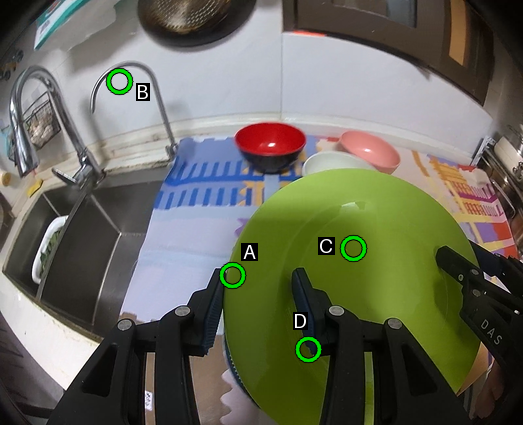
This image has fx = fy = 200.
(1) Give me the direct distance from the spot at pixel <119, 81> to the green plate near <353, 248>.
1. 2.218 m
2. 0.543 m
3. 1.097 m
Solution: 2.
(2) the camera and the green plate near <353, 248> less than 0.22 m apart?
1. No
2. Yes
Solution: 2.
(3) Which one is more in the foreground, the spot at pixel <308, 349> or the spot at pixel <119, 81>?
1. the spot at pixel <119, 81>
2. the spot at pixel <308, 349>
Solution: 2.
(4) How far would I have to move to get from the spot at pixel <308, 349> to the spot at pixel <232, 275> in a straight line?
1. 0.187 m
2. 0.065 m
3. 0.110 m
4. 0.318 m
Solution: 2.
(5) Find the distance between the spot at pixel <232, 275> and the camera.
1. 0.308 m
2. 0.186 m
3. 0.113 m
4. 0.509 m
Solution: 3.
